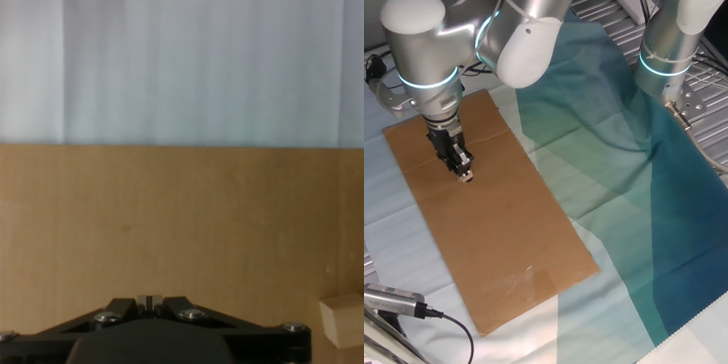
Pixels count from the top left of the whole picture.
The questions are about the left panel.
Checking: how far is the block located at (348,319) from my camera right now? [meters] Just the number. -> 0.346
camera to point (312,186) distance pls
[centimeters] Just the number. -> 36.1
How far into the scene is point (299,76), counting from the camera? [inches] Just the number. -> 14.3
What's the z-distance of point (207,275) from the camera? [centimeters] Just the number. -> 35.7
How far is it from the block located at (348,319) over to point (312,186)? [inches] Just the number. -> 4.0
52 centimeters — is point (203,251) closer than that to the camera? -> Yes
